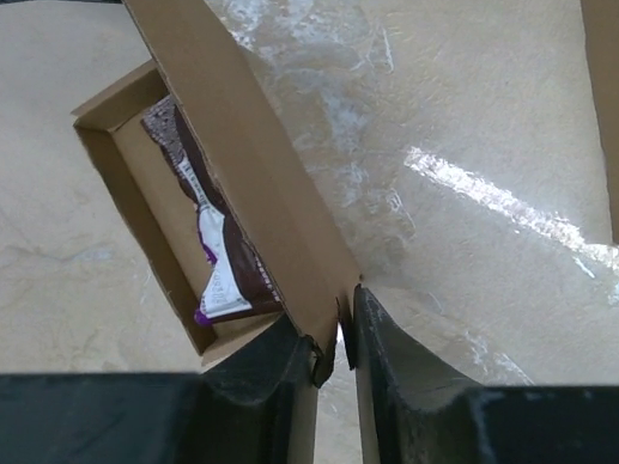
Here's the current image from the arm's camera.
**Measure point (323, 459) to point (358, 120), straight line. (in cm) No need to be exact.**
Around 17 cm.

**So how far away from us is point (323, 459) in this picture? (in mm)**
Around 232 mm.

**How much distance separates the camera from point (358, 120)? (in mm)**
Around 225 mm.

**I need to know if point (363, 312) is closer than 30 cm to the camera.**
Yep.

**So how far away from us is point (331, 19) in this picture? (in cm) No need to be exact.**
Around 23 cm.

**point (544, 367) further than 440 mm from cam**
Nope.

